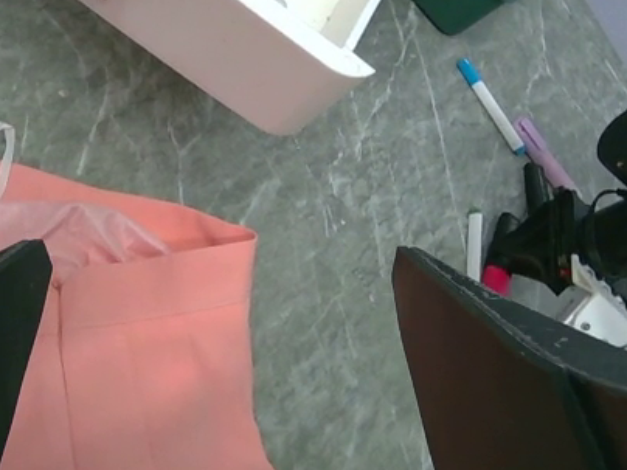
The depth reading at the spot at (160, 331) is 0.386 m.
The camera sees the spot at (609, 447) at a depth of 0.069 m.
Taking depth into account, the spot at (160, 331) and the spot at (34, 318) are 0.252 m apart.
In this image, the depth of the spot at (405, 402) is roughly 0.523 m.
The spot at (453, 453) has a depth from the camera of 0.116 m.
